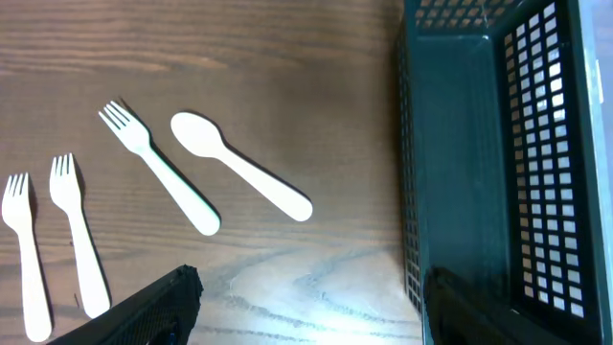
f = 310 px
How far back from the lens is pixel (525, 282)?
About 0.275 m.
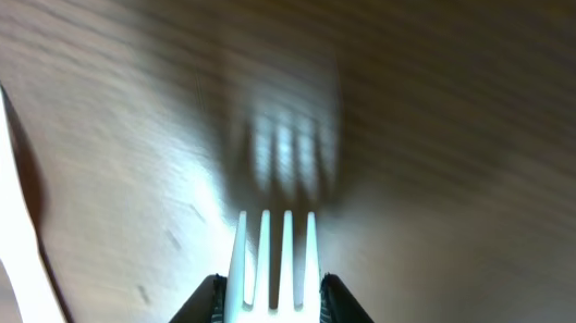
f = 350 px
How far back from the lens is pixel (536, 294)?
About 0.126 m.
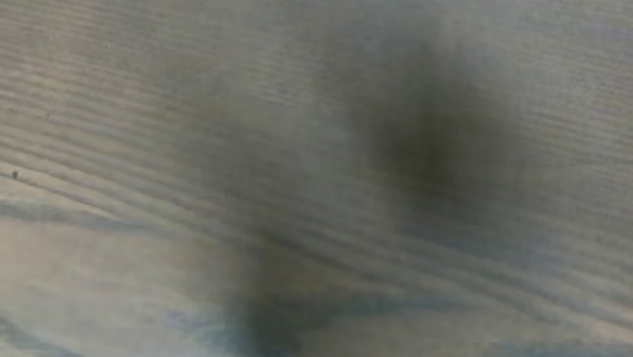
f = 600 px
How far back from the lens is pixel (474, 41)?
About 0.308 m.
